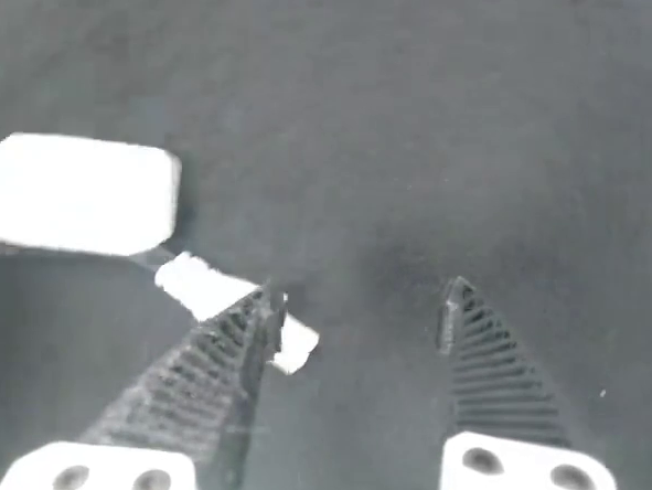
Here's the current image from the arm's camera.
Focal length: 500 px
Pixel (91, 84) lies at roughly 163 mm from the camera.
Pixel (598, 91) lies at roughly 175 mm from the camera.
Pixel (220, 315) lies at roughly 111 mm from the camera.
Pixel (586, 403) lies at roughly 174 mm from the camera.
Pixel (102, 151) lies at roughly 149 mm from the camera.
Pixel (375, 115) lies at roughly 169 mm from the camera.
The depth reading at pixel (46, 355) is 163 mm.
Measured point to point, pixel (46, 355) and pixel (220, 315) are 88 mm apart.
